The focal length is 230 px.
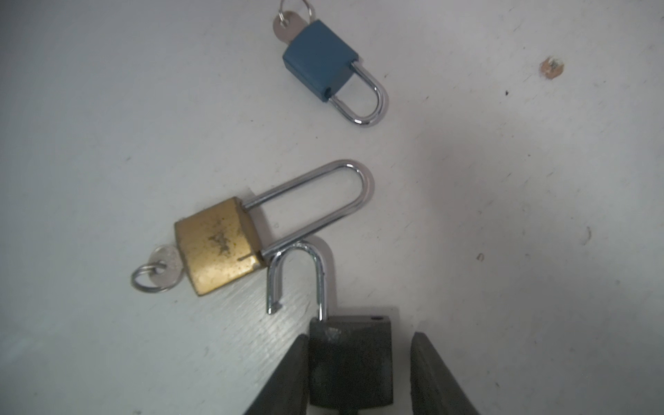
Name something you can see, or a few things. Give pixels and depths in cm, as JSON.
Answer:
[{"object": "bench", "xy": [107, 107], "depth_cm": 10.8}, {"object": "brass lock", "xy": [217, 246], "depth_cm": 8.9}, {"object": "key", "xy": [167, 267], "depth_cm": 9.8}, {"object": "shackle", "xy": [318, 277], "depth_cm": 9.6}, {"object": "blue lock", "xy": [320, 59], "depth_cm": 10.2}]

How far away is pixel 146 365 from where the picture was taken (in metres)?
0.095

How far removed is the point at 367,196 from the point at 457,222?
0.135ft

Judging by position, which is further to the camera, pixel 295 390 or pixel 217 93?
pixel 217 93

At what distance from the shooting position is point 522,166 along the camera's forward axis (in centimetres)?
10.7

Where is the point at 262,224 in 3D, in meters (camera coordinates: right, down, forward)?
(-0.041, 0.002, 0.101)

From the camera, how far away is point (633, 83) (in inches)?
4.41

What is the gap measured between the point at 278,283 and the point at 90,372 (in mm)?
82

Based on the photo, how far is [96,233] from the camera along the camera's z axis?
0.101 m

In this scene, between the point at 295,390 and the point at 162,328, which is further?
the point at 162,328

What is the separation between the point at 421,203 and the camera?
10.4 centimetres

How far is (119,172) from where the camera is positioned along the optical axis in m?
0.104

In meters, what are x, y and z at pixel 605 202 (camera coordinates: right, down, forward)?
(0.112, -0.008, 0.105)

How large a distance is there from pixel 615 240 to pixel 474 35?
0.364ft

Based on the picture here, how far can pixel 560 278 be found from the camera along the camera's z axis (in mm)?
101

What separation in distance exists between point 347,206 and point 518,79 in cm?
10.2

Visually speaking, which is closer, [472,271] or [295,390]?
[295,390]

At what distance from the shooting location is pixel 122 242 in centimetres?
10.1
